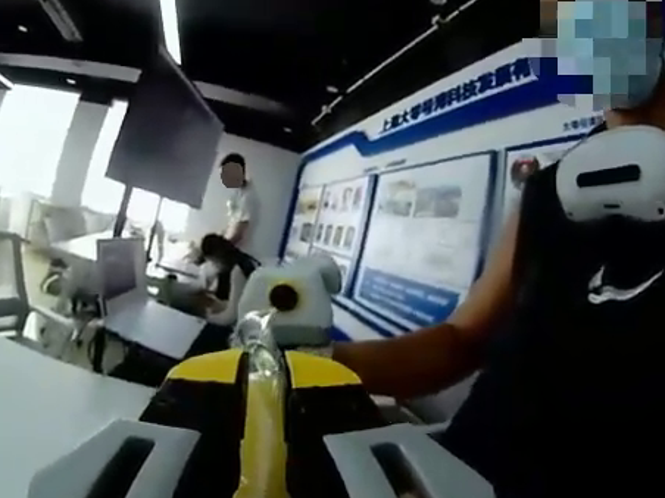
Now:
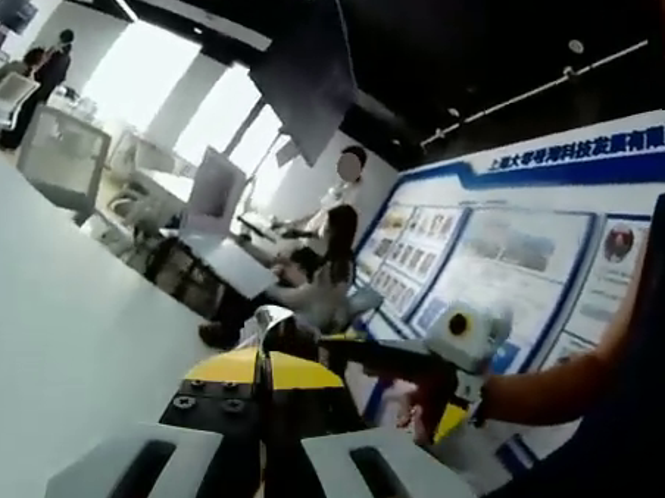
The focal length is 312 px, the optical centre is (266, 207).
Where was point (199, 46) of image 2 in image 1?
[77, 94]
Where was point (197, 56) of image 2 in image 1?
[78, 105]
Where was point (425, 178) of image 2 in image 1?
[325, 155]
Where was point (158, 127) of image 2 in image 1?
[60, 187]
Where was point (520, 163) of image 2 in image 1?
[410, 119]
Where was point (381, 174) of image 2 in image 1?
[281, 162]
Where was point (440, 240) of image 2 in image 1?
[355, 211]
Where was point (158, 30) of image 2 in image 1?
[35, 89]
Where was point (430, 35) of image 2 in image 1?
[291, 23]
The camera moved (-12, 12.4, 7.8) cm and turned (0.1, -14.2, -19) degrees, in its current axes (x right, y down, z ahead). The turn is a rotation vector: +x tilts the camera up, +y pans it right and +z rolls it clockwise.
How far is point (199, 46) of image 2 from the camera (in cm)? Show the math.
In image 1: (77, 94)
Lens distortion: too large to triangulate
Estimated depth ≈ 444.3 cm
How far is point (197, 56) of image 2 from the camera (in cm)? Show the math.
In image 1: (78, 105)
Lens distortion: too large to triangulate
Estimated depth ≈ 445.1 cm
